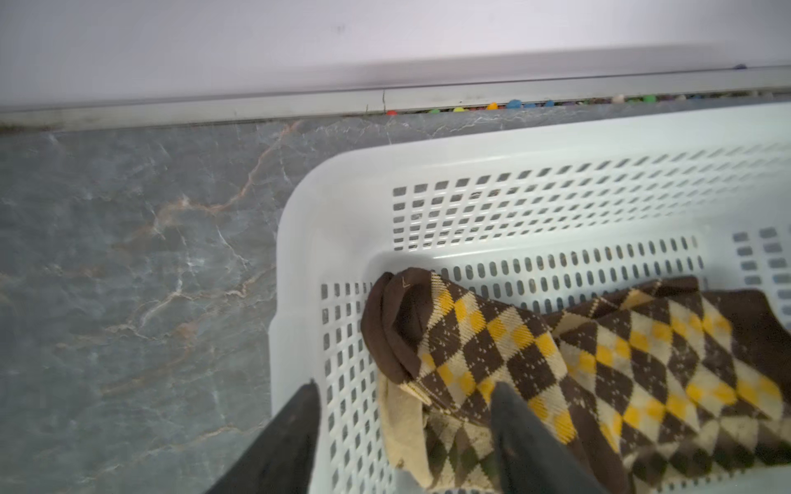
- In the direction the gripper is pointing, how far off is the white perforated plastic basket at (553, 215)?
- 11.4 cm.
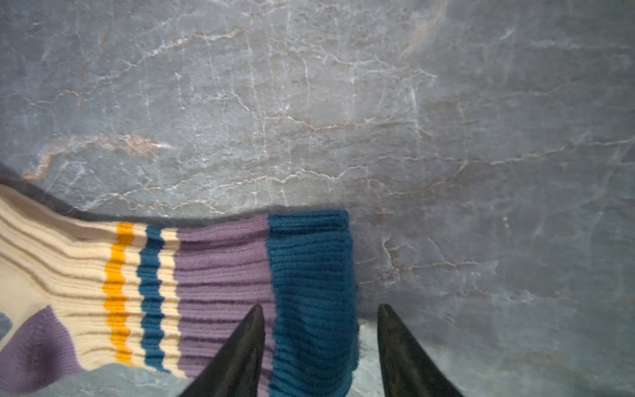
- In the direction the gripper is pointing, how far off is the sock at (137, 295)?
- 2.8 cm.
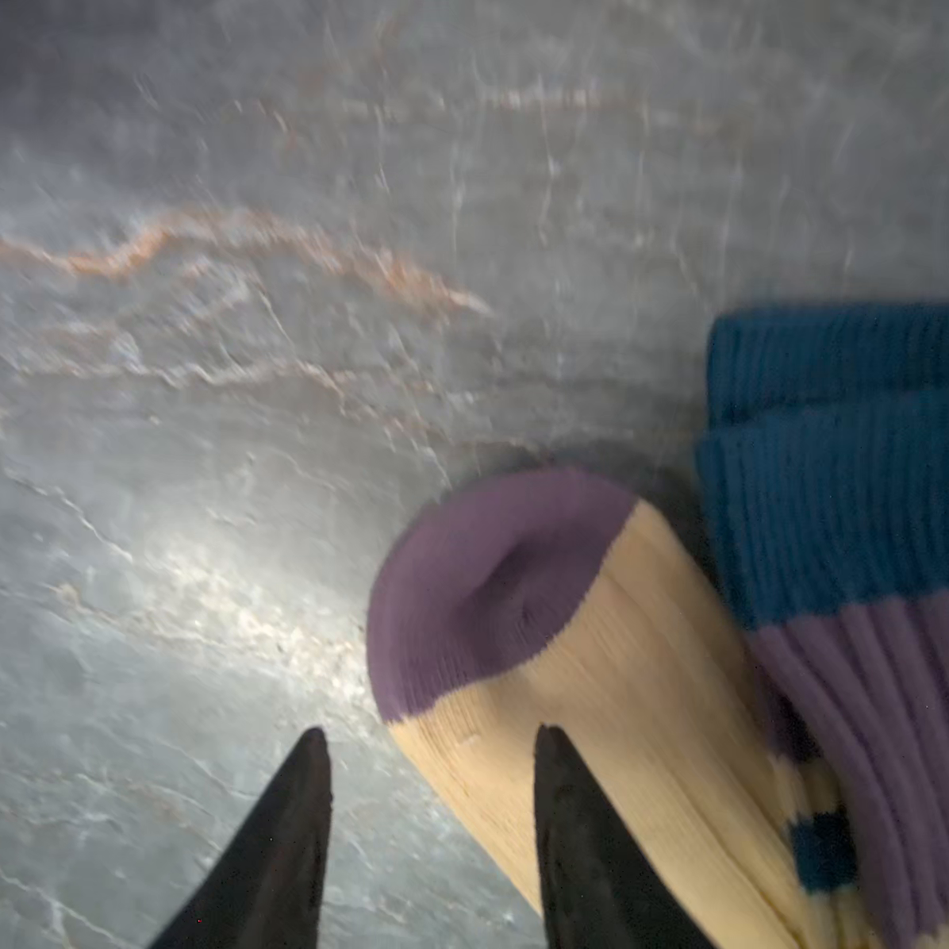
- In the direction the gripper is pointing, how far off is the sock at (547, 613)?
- 3.5 cm.
